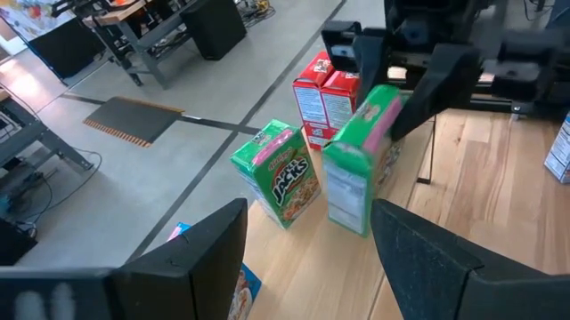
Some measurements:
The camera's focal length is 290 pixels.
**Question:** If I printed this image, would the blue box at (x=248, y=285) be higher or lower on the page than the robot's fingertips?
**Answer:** lower

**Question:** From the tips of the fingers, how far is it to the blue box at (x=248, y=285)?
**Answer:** 9.2 in

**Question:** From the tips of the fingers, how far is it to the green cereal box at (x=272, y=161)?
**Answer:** 7.6 in

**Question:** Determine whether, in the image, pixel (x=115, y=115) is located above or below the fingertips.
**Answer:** above

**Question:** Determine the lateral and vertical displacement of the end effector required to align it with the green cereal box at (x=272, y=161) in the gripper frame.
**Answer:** left 1.0 in, down 1.8 in

